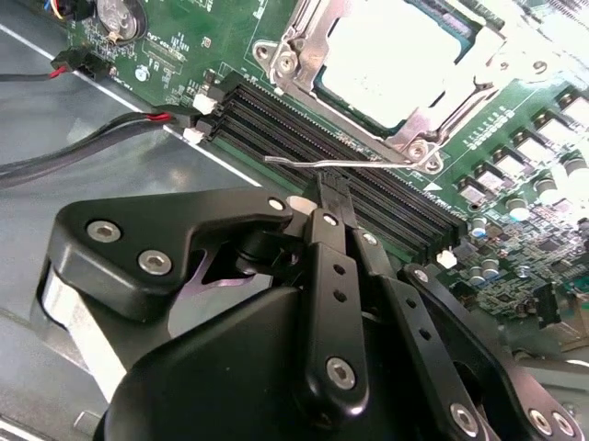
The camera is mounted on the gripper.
Checking the closed cpu cover @ (314, 57) against the seemingly unlatched locking lever @ (306, 164), the farther from the camera turns out to be the seemingly unlatched locking lever.
In this image, the depth of the spot at (211, 108) is roughly 16.9 centimeters.
From the viewpoint of this photo, the spot at (270, 305) is 8.2 centimeters away.
From the look of it, the spot at (102, 185) is 16.4 centimeters from the camera.
The spot at (187, 127) sits 17.6 centimeters from the camera.
Between the spot at (381, 40) and the spot at (365, 380), the greater distance from the camera belongs to the spot at (381, 40).
